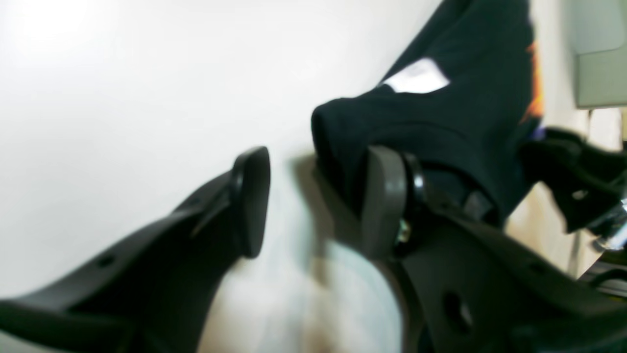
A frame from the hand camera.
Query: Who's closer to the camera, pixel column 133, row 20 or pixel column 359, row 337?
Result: Pixel column 133, row 20.
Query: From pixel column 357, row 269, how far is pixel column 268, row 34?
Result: Approximately 15.0 cm.
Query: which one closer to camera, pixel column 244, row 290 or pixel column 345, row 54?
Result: Pixel column 244, row 290.
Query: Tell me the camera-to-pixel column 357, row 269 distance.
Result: Approximately 17.4 cm.
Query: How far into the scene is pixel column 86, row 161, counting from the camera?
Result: Approximately 10.4 cm.
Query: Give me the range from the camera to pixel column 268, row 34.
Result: Approximately 14.2 cm.
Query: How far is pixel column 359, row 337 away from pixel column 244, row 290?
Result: Approximately 9.0 cm.
